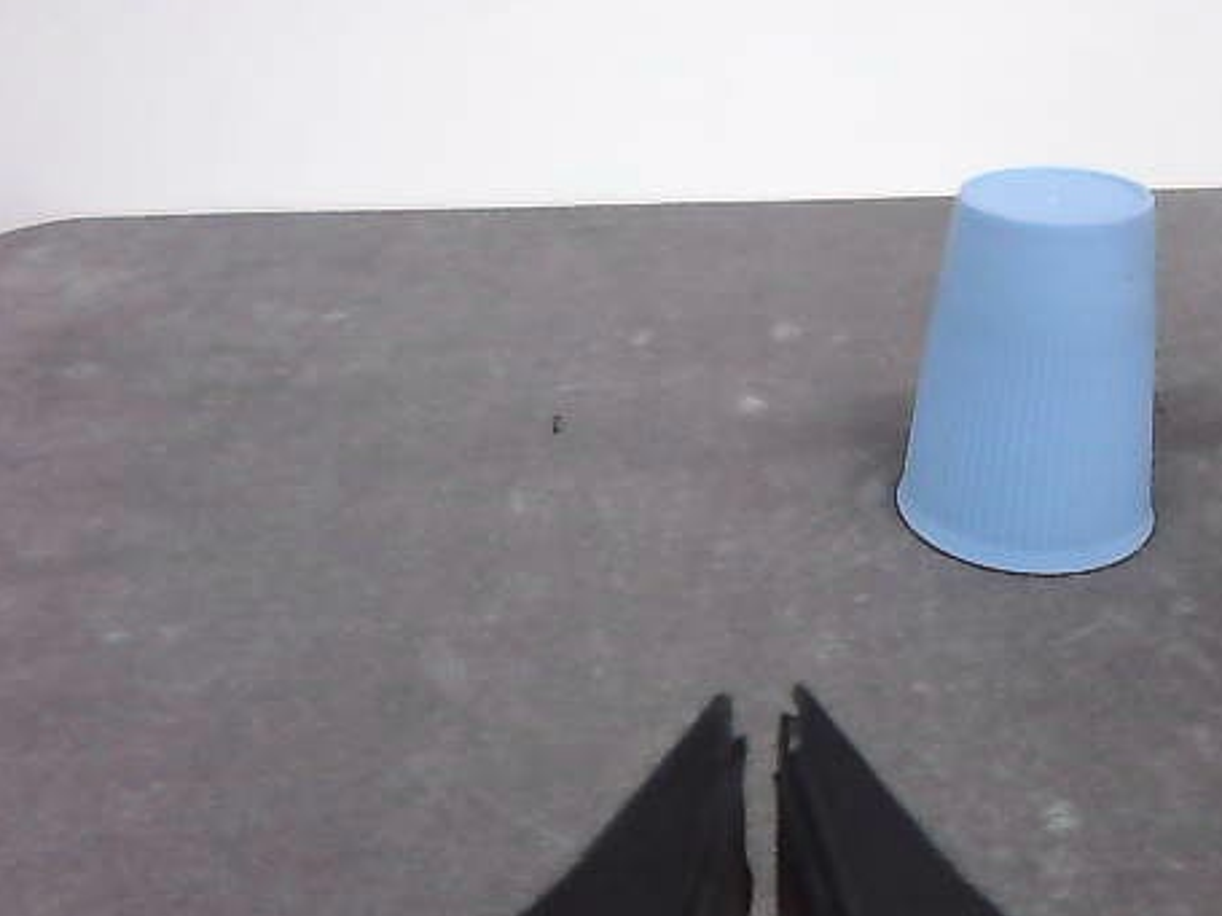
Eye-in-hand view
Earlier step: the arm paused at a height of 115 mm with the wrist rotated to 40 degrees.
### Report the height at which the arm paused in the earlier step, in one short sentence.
The arm paused at a height of 115 mm.

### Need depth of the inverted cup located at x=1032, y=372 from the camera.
Approximately 35.8 cm

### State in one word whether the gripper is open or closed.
Open

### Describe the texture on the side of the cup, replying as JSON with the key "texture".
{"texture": "fine vertical ridges"}

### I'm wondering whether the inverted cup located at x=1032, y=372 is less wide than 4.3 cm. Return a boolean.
False

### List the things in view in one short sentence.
In view are a blue upside-down cup, a mottled grey surface, a white background and the two black fingers of the gripper.

